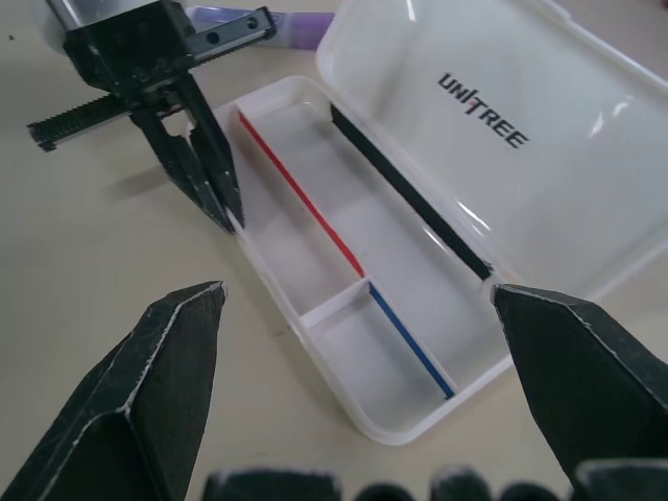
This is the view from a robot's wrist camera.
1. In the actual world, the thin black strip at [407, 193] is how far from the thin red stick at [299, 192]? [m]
roughly 0.055 m
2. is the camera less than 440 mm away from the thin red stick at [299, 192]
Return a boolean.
true
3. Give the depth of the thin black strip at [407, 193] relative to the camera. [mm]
roughly 211 mm
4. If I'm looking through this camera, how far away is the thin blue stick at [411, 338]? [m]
roughly 0.172 m
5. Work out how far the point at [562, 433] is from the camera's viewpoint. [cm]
roughly 7.7 cm
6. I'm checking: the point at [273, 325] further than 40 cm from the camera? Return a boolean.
false
